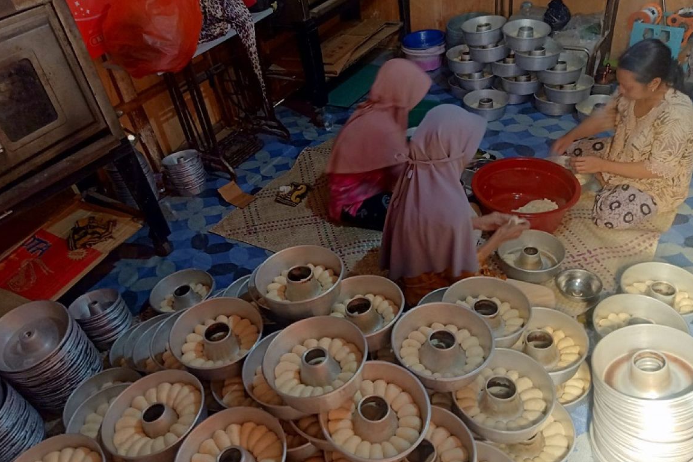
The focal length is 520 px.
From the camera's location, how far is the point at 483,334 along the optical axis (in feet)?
6.00

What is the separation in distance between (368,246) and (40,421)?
196cm

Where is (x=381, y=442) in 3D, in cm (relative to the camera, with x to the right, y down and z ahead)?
(10, 64, 157)

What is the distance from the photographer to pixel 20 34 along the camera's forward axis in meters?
2.51

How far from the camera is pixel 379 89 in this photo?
2.87 m

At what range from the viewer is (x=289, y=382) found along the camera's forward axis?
5.52 ft

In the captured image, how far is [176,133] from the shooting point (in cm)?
443

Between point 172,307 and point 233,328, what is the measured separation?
0.93 m

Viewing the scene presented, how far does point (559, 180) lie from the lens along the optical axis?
10.6 feet

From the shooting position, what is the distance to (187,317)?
2.06m

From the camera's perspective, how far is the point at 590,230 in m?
3.14

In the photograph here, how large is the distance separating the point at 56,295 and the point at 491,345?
2563 millimetres

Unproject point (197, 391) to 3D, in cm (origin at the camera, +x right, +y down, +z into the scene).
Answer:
(-52, 56, 181)

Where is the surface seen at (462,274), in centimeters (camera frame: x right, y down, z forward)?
(55, 21, 247)

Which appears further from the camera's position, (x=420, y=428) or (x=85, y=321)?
(x=85, y=321)

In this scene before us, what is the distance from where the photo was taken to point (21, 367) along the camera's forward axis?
241 cm

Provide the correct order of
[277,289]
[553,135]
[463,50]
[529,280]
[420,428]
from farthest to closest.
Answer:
1. [463,50]
2. [553,135]
3. [529,280]
4. [277,289]
5. [420,428]

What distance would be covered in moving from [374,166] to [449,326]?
1.35m

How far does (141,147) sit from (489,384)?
3.37 meters

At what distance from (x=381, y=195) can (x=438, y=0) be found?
3.07 m

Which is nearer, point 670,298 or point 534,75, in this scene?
point 670,298

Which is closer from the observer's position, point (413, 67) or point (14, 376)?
point (14, 376)

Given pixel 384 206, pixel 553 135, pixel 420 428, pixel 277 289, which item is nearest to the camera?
pixel 420 428
